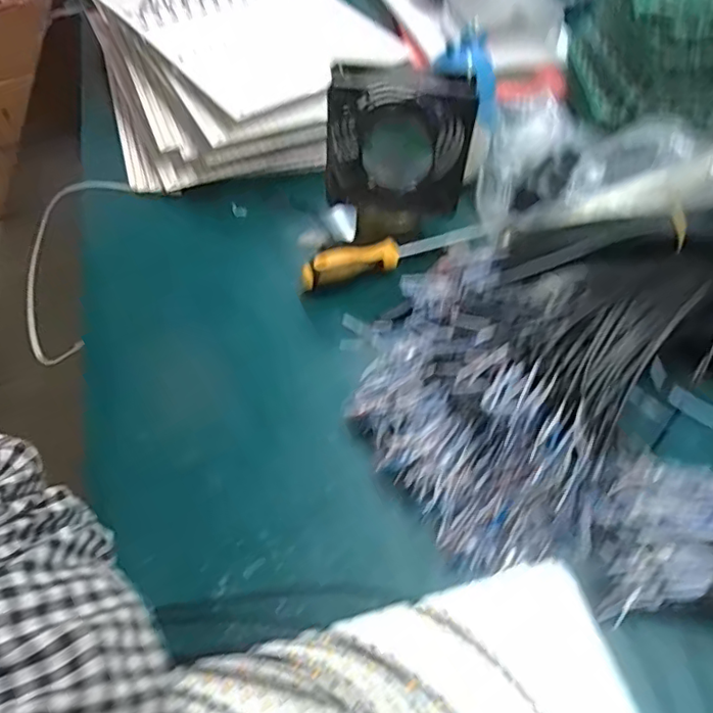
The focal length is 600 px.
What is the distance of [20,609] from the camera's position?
25.8 cm

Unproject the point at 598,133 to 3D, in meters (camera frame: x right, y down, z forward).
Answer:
(0.249, -0.230, 0.615)

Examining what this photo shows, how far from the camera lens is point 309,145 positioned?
0.614 meters

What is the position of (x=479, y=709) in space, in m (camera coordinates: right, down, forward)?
(0.063, 0.182, 0.308)

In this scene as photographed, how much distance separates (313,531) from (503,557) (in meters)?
0.123

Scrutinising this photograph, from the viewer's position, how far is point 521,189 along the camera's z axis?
22.15 inches

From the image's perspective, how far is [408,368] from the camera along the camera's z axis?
426 millimetres

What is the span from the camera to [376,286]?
53.3 centimetres

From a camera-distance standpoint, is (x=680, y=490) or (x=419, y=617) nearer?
(x=419, y=617)

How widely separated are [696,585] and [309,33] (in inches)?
27.87

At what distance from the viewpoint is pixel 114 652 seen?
0.873 feet

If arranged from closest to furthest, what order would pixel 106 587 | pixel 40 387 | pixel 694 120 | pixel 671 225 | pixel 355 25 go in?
pixel 106 587
pixel 671 225
pixel 694 120
pixel 355 25
pixel 40 387

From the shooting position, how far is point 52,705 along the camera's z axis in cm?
23.6

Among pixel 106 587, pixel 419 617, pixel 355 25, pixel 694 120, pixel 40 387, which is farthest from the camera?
pixel 40 387

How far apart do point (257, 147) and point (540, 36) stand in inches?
17.13

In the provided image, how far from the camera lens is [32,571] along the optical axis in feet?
0.904

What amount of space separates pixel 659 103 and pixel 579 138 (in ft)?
0.283

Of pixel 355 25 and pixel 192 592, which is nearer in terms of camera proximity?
pixel 192 592

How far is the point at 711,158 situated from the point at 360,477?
43.6cm

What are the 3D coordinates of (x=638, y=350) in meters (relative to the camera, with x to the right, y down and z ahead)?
(0.189, -0.004, 0.400)

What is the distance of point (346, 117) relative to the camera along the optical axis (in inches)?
19.32

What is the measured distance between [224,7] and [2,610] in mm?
669

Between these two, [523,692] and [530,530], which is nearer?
[523,692]
